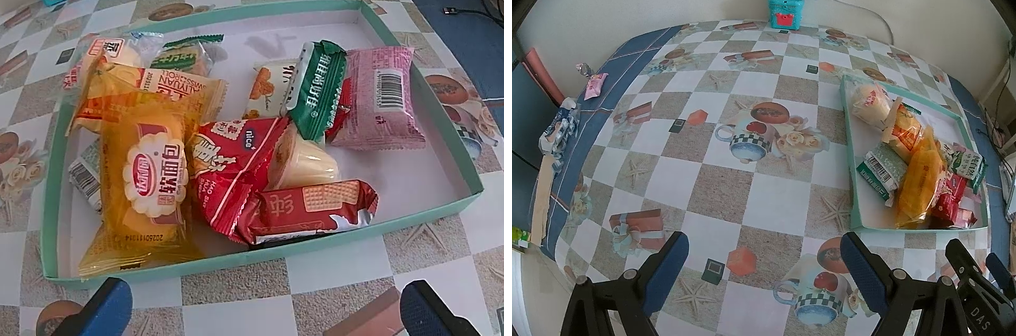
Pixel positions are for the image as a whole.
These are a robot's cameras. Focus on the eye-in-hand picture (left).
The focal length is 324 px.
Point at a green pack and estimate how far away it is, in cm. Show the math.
Pixel: (318, 89)
Opposite edges: (290, 84), (339, 96)
Apparent span = √((339 - 290)² + (96 - 84)²) = 50 px
True span ≈ 2.5 cm
Distance = focal length × true span / apparent span = 324 × 2.5 / 50 = 16.2 cm
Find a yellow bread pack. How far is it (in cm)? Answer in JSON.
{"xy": [147, 194], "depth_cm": 15.2}
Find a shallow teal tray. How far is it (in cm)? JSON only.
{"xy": [415, 172], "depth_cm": 22.0}
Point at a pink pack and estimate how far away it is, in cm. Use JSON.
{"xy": [381, 97], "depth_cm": 20.2}
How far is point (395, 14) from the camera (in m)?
0.322
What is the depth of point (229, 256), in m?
0.167
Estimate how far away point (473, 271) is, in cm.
18.6
